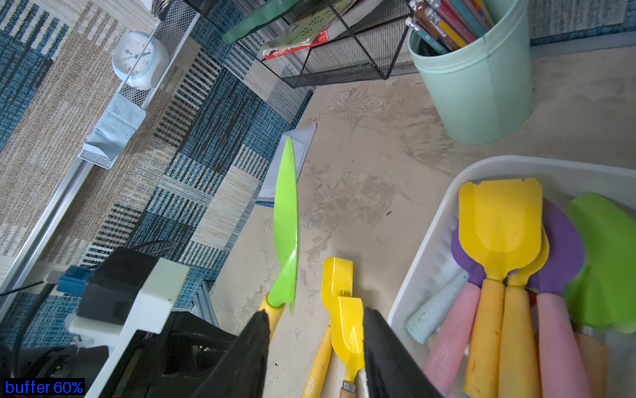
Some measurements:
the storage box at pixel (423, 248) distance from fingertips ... 0.204 m
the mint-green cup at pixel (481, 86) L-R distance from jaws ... Right: 0.182 m
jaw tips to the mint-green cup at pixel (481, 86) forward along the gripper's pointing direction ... 0.208 m
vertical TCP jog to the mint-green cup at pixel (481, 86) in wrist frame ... Up: 0.080 m
